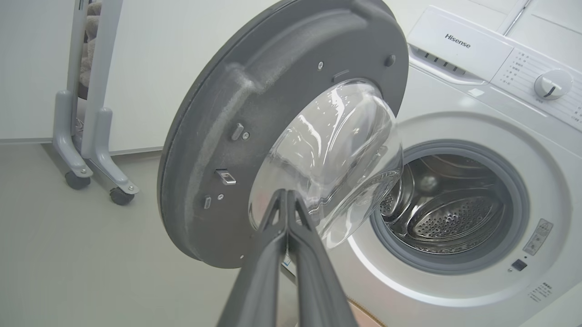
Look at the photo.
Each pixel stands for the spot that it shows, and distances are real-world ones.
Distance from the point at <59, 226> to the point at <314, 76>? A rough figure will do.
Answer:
About 0.70 meters.
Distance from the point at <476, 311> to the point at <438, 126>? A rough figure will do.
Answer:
About 0.42 meters.
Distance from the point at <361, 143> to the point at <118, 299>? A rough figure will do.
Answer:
About 0.58 meters.
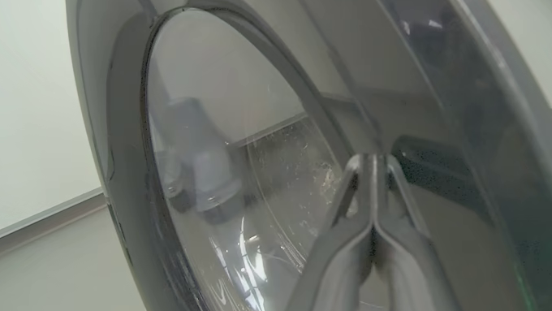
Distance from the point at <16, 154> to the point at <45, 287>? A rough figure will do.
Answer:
About 0.27 meters.
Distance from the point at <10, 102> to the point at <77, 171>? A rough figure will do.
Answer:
About 0.20 meters.
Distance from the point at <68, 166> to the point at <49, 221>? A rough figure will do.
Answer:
About 0.16 meters.
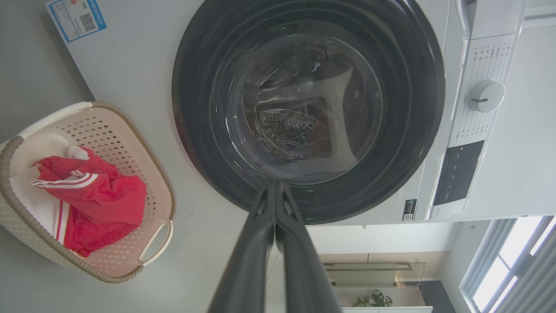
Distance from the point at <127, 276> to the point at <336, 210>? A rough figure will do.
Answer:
About 0.37 meters.
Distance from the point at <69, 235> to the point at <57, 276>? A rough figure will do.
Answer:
About 0.12 meters.
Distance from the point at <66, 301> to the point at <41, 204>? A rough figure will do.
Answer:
About 0.21 meters.
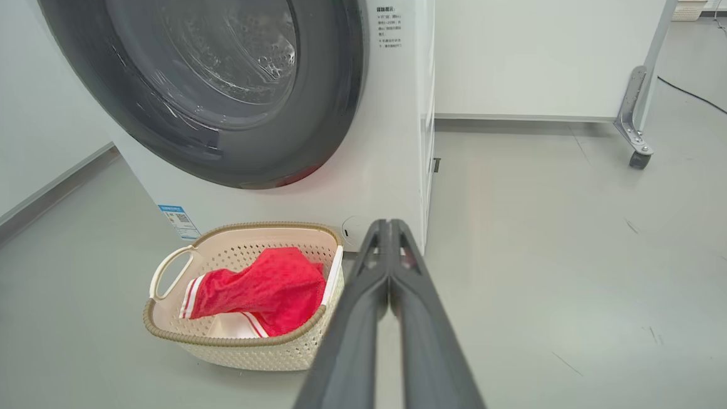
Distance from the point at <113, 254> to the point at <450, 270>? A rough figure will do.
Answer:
About 0.81 meters.
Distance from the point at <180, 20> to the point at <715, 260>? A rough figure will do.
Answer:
About 1.02 meters.
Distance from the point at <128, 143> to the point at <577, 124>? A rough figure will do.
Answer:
About 1.25 meters.
